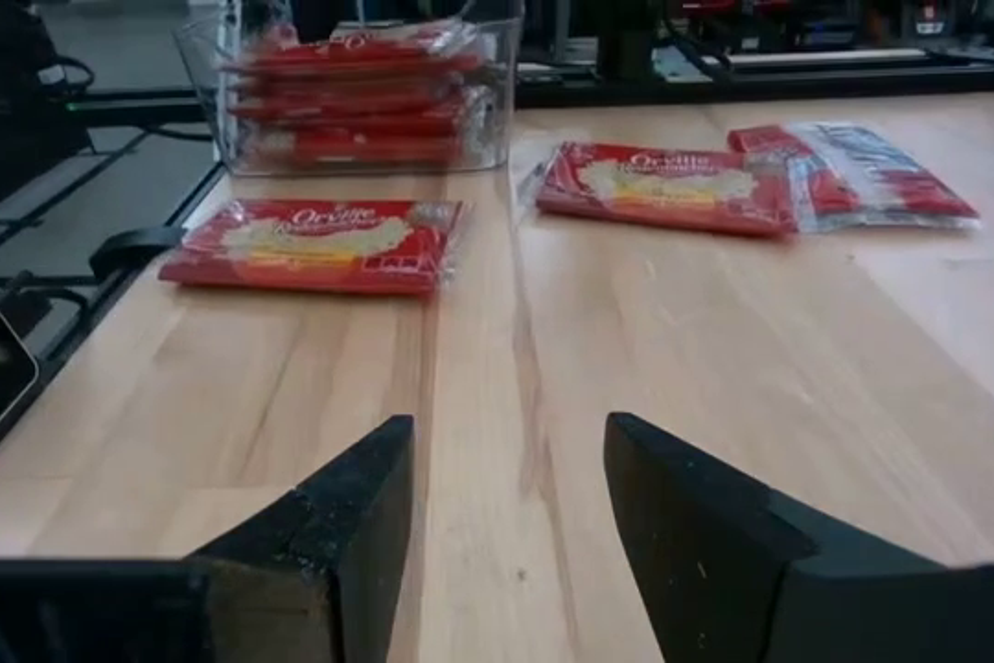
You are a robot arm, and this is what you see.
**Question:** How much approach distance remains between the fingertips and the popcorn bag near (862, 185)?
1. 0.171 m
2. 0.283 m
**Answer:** 2. 0.283 m

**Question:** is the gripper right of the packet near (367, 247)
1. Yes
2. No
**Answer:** 1. Yes

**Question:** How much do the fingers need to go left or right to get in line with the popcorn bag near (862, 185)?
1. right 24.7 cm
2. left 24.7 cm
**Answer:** 1. right 24.7 cm

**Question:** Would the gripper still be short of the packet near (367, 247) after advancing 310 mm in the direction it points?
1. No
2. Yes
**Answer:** 1. No

